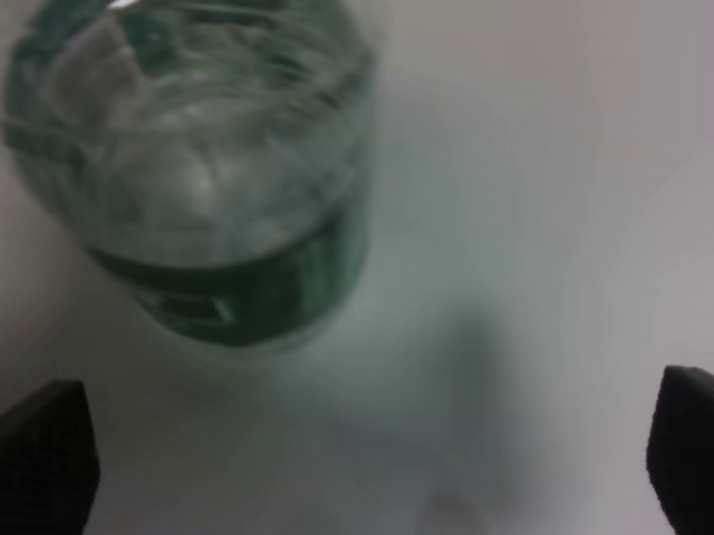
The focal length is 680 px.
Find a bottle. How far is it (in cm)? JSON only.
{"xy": [212, 167], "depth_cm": 18.2}
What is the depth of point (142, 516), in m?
0.146
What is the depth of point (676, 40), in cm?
20.8
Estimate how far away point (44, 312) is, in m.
0.162
